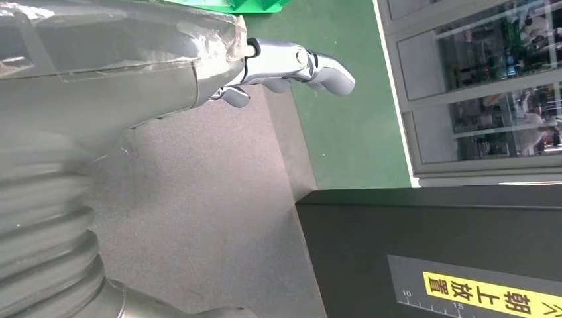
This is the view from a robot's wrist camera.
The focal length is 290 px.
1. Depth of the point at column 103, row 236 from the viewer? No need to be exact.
173 mm
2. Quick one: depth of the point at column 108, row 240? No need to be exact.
174 mm
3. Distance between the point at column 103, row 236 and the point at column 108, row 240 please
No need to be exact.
4 mm
